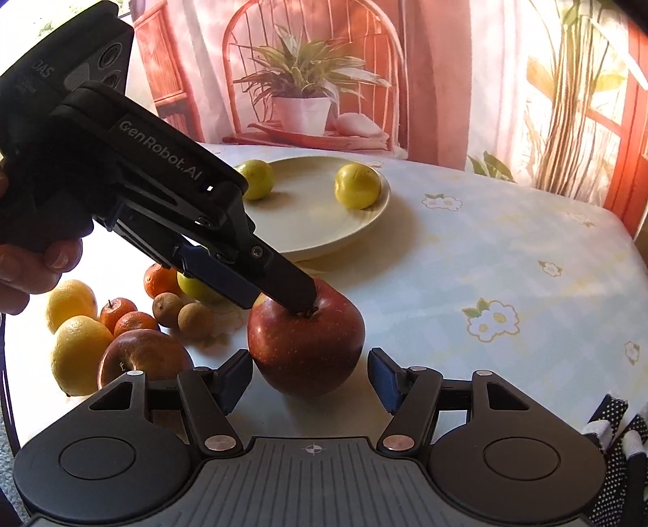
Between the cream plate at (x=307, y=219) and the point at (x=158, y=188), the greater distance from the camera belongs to the cream plate at (x=307, y=219).
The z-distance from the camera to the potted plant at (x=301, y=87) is 50.6 centimeters.
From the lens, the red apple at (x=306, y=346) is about 12.1 centimeters away.
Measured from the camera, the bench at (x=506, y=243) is 24.6 centimeters away.
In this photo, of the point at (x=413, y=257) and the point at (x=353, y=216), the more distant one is the point at (x=353, y=216).
